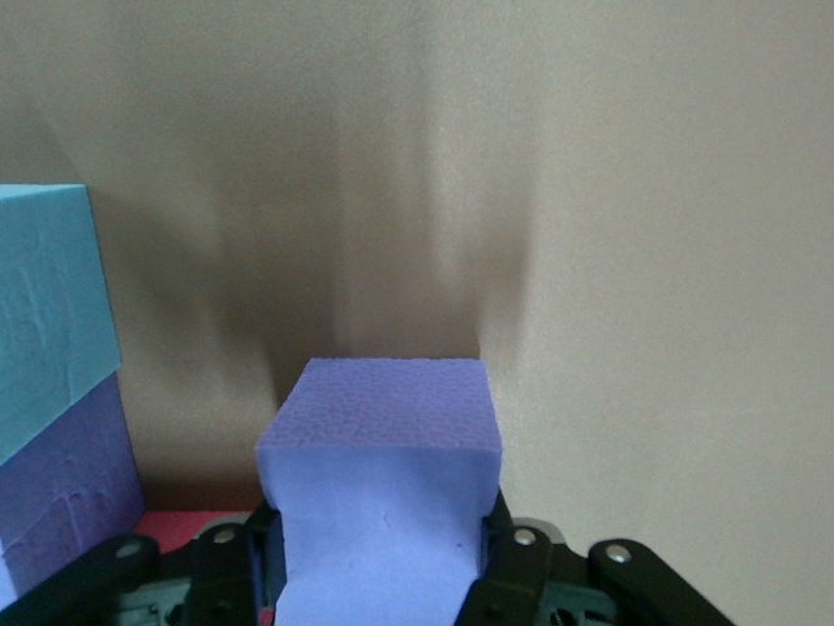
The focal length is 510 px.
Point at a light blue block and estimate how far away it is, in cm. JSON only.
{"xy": [59, 348], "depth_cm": 13.7}
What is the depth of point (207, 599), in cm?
8.7
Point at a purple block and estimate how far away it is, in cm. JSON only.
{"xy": [381, 449], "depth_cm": 11.8}
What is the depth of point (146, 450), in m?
0.18
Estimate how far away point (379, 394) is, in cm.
14.4
